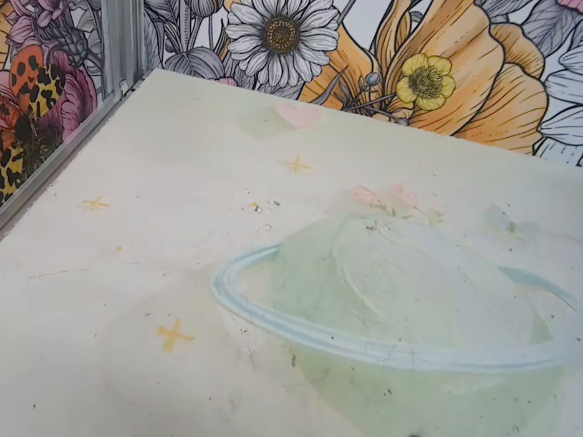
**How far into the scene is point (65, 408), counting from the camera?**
The range from the camera to point (65, 408) is 211 mm.

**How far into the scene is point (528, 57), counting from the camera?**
The range from the camera to point (528, 57) is 489 mm.

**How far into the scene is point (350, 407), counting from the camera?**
The range from the camera to point (350, 407) is 260 mm.

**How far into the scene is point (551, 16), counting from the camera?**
The range from the camera to point (551, 16) is 466 mm.

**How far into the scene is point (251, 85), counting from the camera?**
The range from the camera to point (251, 85) is 545 mm.

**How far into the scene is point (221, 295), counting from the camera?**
The range from the camera to point (221, 295) is 293 mm.

